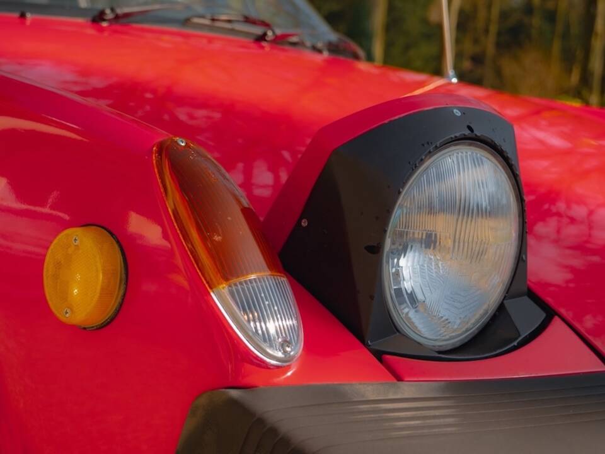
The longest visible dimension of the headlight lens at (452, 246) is 178 millimetres.
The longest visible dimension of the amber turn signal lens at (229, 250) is 200 millimetres.
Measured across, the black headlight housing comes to 210 millimetres.
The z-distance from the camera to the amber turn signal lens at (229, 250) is 1006 millimetres.
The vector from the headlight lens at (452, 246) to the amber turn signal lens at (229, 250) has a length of 199 millimetres.
